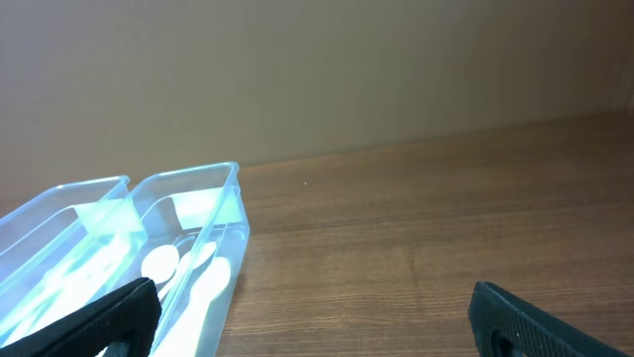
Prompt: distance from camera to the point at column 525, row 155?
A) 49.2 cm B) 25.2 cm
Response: A) 49.2 cm

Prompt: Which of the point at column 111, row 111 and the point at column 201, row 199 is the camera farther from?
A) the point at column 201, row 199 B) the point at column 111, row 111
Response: B) the point at column 111, row 111

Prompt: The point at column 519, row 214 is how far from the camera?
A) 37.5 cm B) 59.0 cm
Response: A) 37.5 cm

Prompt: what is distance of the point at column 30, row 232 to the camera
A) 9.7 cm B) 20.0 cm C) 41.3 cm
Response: C) 41.3 cm

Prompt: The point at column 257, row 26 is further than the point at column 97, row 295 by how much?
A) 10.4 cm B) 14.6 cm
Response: B) 14.6 cm

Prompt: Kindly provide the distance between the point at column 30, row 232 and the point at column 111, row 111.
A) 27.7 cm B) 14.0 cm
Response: A) 27.7 cm

